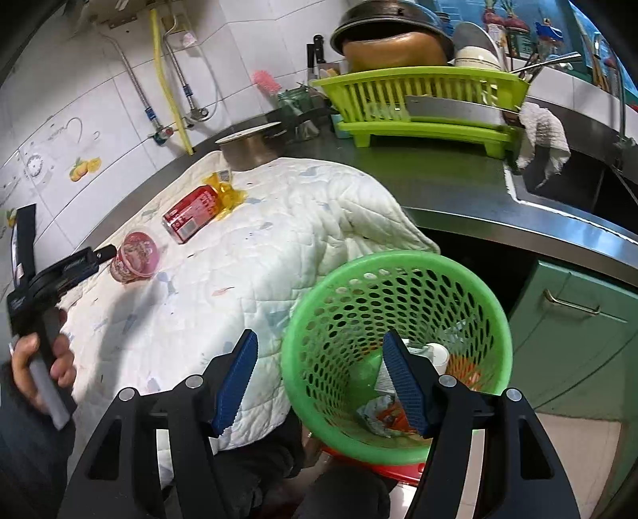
The red plastic cup at pixel column 136, row 258 — depth? In cm, please.

Somewhere near 34.7 centimetres.

At what distance from the camera does the lime dish rack at pixel column 418, row 129 appear? In cm, please.

Maybe 38.8 centimetres.

Estimate the distance from the camera to the white quilted cloth at pixel column 247, row 272. In cm, please.

Somewhere near 28.8 centimetres.

Depth to the red drink can at pixel column 191, row 214, please. In cm, please.

Somewhere near 38.3 centimetres.

